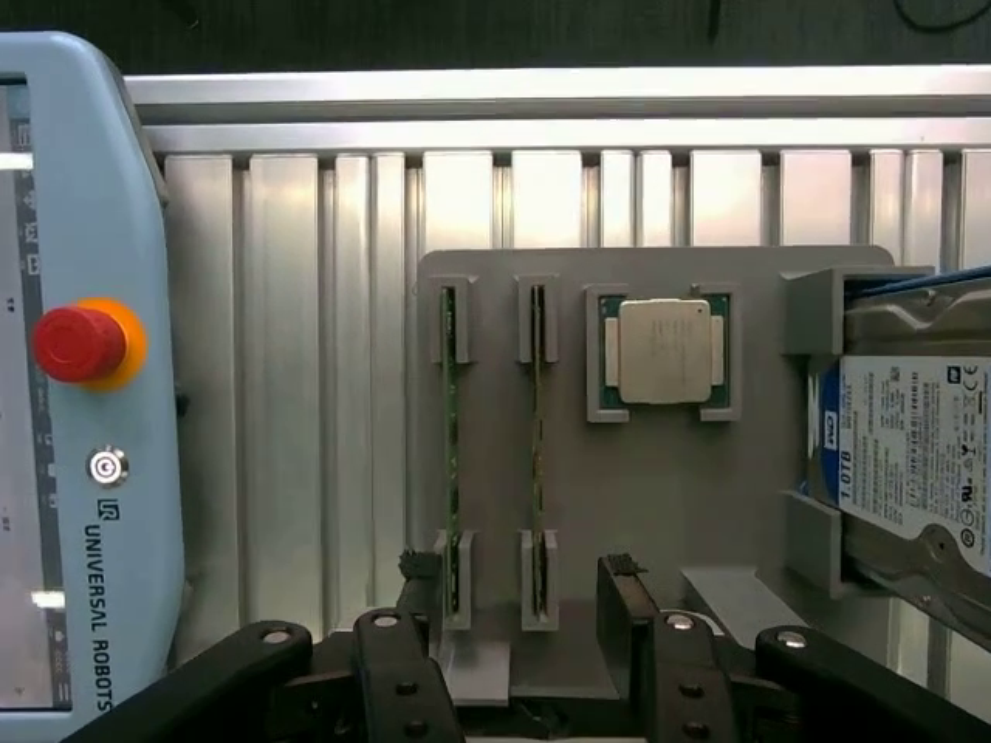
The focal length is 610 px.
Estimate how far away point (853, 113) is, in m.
0.274
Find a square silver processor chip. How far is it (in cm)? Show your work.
Position in the image: (666, 333)
Endpoints: (665, 299), (665, 403)
Apparent span = 403 - 299 = 104 px
Actual span ≈ 4.3 cm
Distance = focal length · actual span / apparent span = 610 · 4.3 / 104 = 25.2 cm
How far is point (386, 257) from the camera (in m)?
0.275
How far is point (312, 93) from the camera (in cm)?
27.3
